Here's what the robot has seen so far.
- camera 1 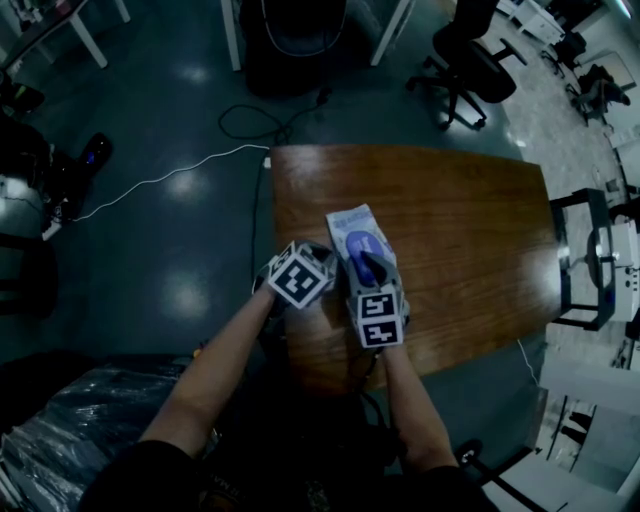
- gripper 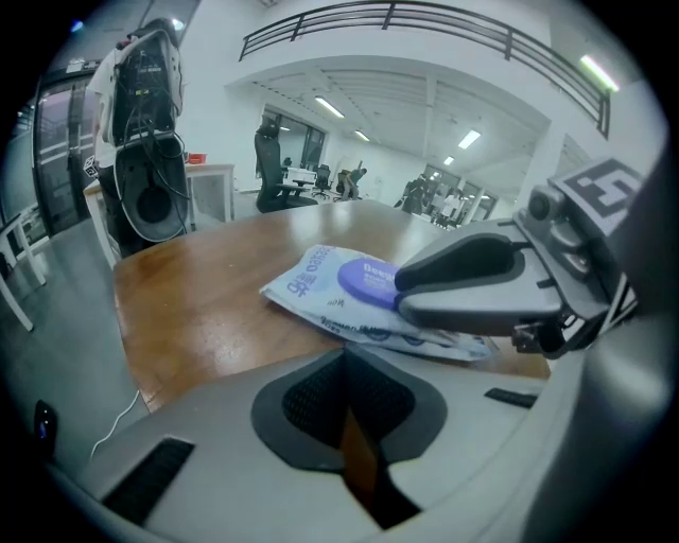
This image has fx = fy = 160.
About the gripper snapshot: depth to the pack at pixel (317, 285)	13.0 centimetres
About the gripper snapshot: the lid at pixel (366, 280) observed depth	12.8 centimetres
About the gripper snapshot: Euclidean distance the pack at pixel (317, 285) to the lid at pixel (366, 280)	4.0 centimetres
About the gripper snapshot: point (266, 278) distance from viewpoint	15.5 centimetres
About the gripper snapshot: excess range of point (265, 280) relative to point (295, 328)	3.3 centimetres
